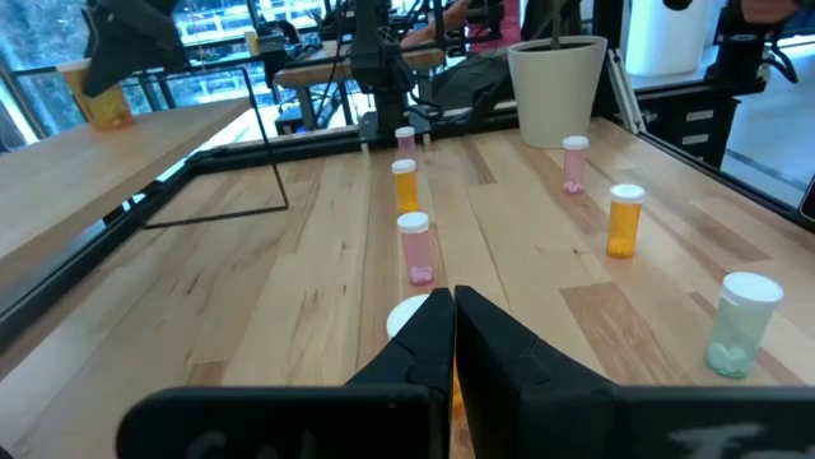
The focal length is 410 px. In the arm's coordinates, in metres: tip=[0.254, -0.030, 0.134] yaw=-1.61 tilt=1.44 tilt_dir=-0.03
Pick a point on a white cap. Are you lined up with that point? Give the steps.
White cap: pixel (751, 291)
Spot straight below the gripper: below the image
Error right in the image ~ 0.166 m
Error up in the image ~ 0.094 m
Image right, in the arm's axes = (cos(yaw), sin(yaw)) = (cos(-1.61), sin(-1.61)) = (-0.039, -0.999)
Image up, in the arm's axes = (-sin(yaw), cos(yaw)) = (0.999, -0.039)
Move = error right * image right + error up * image up = 0.166 * (-0.039, -0.999) + 0.094 * (0.999, -0.039) = (0.087, -0.170) m
Target = tip + move = (0.254, -0.030) + (0.087, -0.170) = (0.341, -0.200) m
Length of the move = sqrt(0.087**2 + (-0.170)**2) = 0.191 m
Lined up (within 0.02 m)? 0.191 >= 0.02, so no
